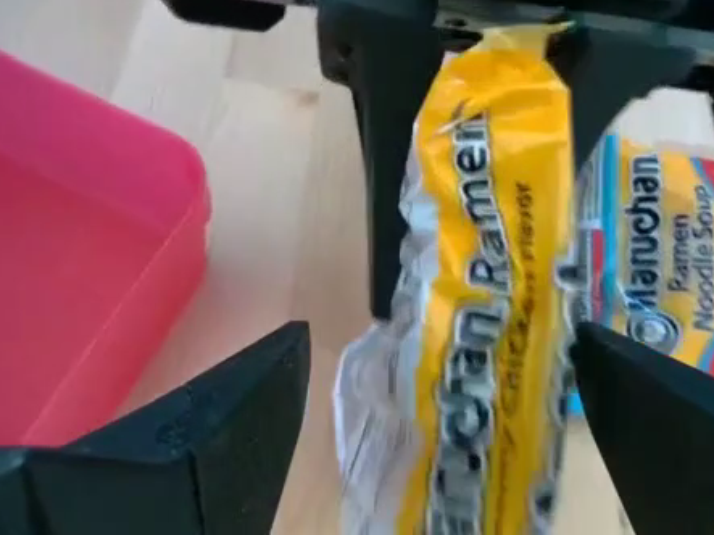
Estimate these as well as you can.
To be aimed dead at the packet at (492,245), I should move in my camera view up.
